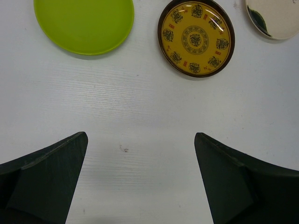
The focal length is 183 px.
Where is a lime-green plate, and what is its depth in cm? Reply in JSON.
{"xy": [84, 24], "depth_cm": 29.7}
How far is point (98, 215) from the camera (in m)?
0.30
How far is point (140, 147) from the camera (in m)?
0.32
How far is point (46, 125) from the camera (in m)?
0.28
